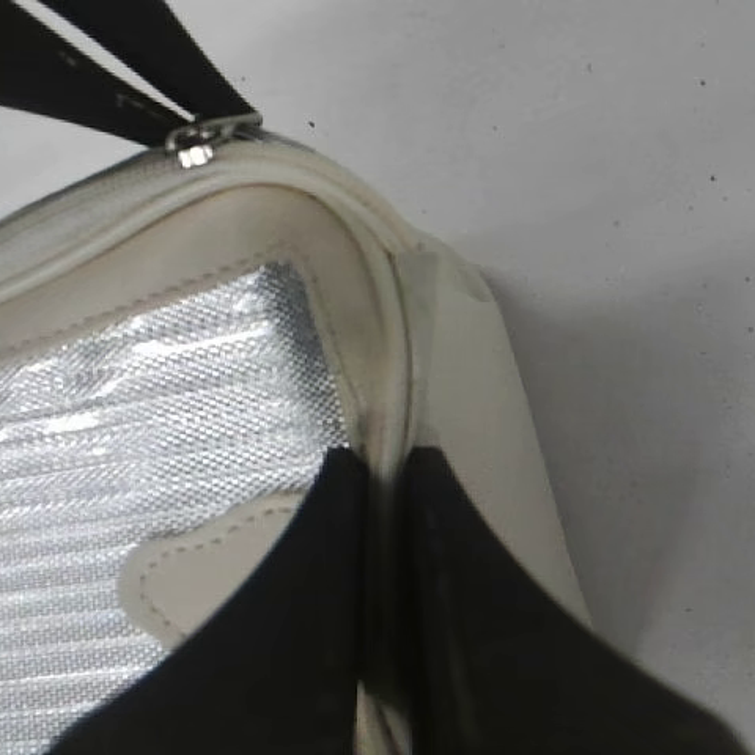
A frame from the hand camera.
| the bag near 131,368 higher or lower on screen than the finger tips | higher |
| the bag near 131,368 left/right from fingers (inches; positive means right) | -2.0 |
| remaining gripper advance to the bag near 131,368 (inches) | 1.6 |
